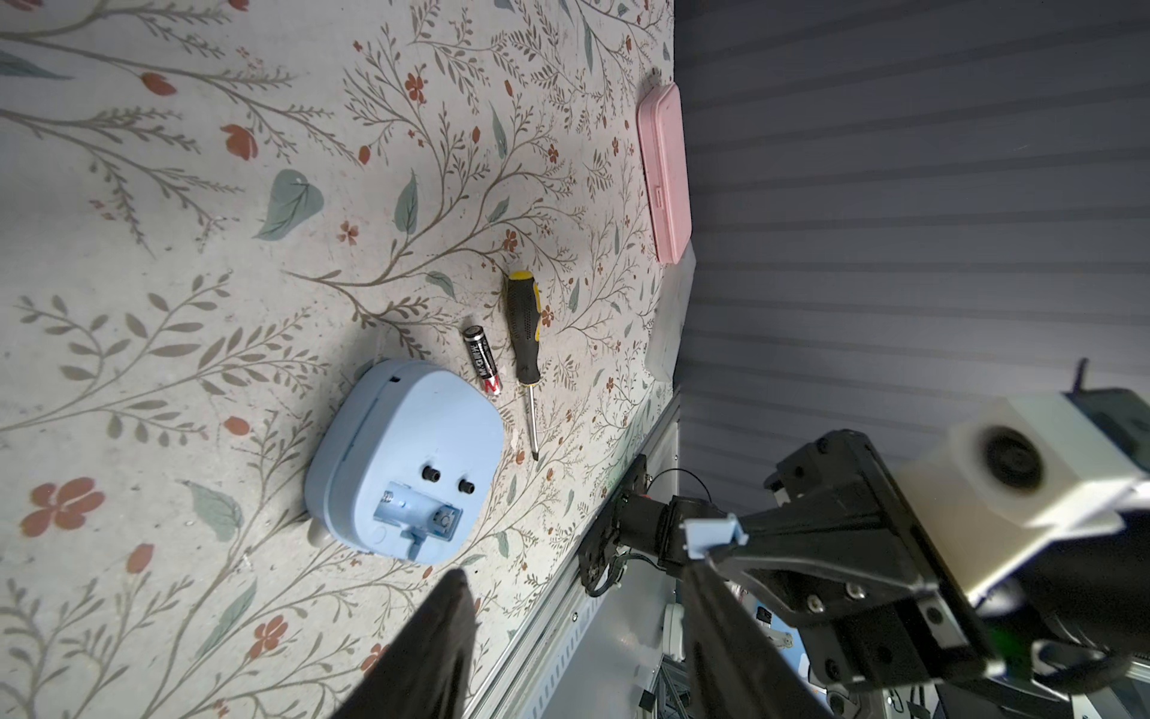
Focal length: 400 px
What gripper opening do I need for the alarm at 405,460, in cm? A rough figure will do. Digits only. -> 9
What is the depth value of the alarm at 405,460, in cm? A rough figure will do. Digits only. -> 19
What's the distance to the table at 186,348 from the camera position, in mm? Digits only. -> 146
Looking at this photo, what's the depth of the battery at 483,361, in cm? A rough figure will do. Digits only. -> 27
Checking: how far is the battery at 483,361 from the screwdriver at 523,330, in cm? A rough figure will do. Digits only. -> 4
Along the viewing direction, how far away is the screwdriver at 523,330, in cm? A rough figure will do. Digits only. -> 29
